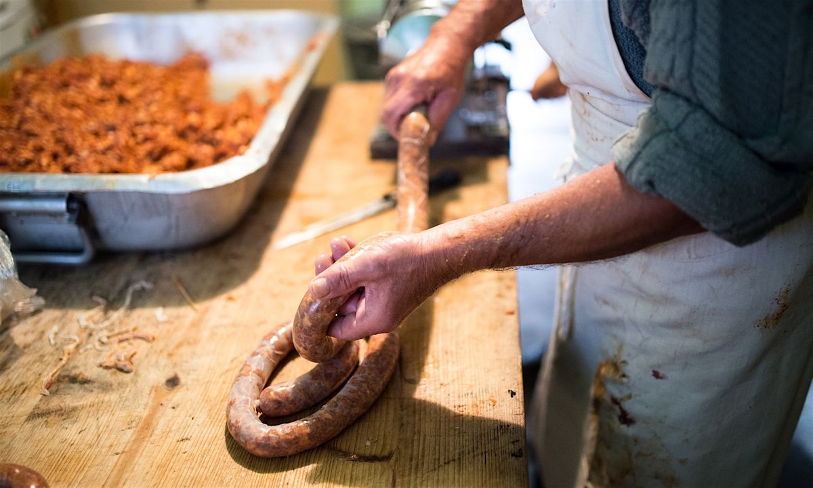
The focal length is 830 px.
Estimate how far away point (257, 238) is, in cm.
112.8
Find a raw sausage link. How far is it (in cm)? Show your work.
Pixel: (326, 345)
Edge pixels: (265, 455), (428, 123)
Size in the image = √((428 - 265)² + (455 - 123)²) = 370 px
Real size ≈ 37.0 cm
Distance from the camera = focal length · real size / size in the image = 830 · 37.0 / 370 = 83.0 cm
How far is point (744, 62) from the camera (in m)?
0.65
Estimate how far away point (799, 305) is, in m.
0.85
